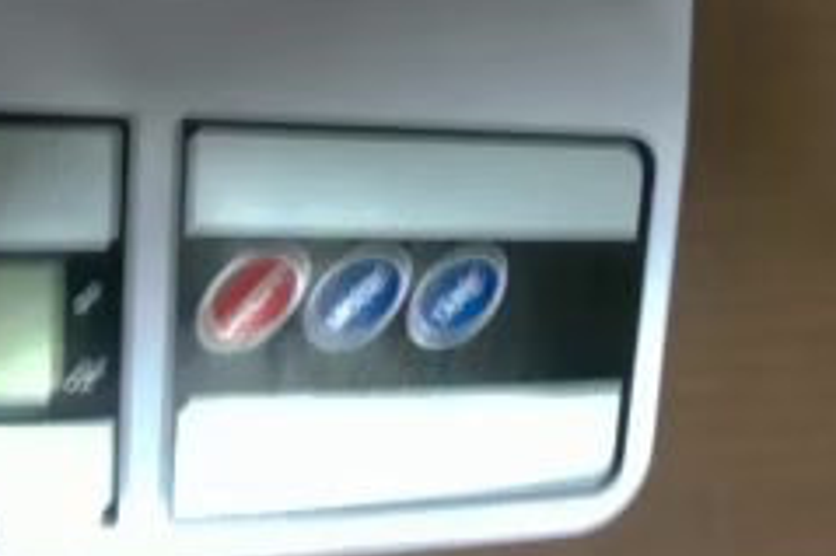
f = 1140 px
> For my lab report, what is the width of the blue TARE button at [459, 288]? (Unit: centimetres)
1.3 cm
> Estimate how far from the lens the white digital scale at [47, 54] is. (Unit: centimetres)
14.0 cm
